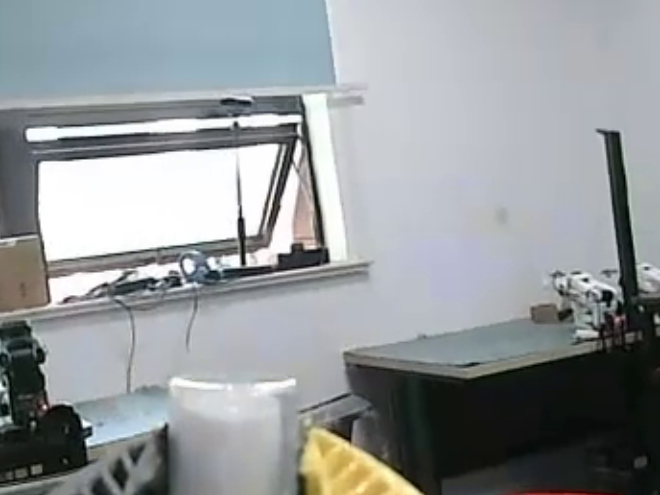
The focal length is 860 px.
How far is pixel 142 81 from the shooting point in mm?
2062

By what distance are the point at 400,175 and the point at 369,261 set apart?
10.40 inches

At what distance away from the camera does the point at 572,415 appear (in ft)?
7.641

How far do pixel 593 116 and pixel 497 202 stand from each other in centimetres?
46.6

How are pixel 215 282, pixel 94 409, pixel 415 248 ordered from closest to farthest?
pixel 94 409
pixel 215 282
pixel 415 248

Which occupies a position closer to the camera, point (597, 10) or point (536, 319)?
point (536, 319)

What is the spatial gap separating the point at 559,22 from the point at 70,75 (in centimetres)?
151.6

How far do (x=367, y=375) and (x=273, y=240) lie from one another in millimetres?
436

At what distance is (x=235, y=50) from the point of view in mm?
2186

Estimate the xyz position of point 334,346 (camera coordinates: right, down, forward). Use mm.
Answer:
(12, 255, 2234)

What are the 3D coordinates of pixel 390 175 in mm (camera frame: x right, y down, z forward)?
(163, -195, 2381)

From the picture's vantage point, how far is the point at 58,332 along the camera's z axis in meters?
1.904

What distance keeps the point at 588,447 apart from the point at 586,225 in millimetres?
687

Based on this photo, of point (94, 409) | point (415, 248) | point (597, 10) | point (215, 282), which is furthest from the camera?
point (597, 10)

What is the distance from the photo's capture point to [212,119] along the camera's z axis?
224.1 cm

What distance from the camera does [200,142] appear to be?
2.232 m

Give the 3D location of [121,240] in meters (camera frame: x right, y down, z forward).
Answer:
(-0.519, -0.017, 2.126)

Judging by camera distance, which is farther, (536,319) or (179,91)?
(536,319)

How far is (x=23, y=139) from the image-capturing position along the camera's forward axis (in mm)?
1990

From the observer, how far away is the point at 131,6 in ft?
6.751

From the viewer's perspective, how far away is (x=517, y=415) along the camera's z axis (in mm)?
2247

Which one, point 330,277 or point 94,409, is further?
point 330,277

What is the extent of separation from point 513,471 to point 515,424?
11.6cm
